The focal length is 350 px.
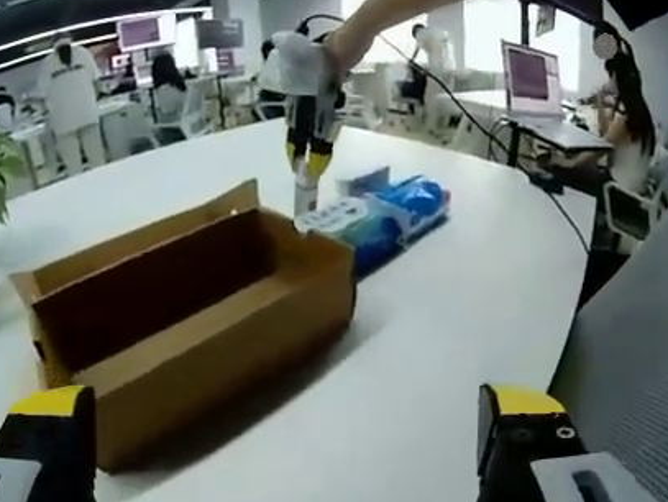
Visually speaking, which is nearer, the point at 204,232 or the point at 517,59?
the point at 204,232

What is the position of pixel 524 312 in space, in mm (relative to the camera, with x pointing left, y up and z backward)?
(-239, -76, -383)

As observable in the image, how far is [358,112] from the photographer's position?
2486 mm

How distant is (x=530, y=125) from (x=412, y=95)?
402.8 cm

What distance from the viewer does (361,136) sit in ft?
3.451

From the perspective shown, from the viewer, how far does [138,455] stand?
213mm

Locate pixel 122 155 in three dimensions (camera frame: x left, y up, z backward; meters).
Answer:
(1.871, 0.866, -2.608)

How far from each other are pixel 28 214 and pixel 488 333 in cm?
97.0

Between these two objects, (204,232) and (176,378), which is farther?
(204,232)

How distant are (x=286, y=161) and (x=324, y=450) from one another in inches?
28.13

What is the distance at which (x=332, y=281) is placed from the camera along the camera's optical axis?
1.030 ft

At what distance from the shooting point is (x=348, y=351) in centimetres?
33.8

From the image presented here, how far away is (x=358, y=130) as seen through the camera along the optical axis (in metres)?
1.129

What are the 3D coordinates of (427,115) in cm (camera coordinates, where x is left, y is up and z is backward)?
(-134.0, 183.9, -444.3)

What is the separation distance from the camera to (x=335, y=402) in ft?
0.939

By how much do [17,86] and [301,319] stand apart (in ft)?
22.656

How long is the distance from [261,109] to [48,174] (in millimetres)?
2237

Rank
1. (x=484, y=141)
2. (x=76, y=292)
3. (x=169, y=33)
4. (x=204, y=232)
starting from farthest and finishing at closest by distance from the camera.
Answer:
(x=169, y=33)
(x=484, y=141)
(x=204, y=232)
(x=76, y=292)

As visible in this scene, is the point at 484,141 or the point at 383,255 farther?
the point at 484,141

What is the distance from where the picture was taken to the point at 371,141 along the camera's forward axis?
1.007 metres

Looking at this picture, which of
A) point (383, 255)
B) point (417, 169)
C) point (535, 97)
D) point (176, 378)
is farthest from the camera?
point (535, 97)

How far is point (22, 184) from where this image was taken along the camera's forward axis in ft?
6.690

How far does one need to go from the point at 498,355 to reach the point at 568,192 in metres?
0.630
